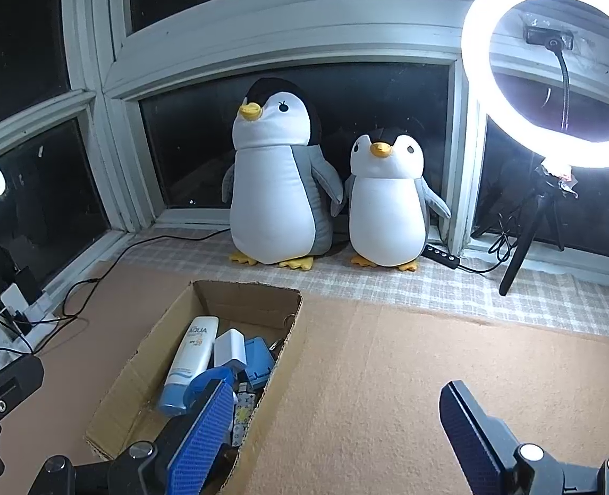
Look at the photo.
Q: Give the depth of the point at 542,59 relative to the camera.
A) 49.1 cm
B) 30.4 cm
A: B
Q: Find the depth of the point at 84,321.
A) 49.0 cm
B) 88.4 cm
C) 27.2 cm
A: A
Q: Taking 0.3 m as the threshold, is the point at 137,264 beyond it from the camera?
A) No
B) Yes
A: B
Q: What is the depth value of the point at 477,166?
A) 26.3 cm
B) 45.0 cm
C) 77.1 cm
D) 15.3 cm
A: B
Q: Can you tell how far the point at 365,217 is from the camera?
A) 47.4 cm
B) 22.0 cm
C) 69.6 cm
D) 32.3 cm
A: A
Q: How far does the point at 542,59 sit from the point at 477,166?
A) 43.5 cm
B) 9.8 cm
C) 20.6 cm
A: C
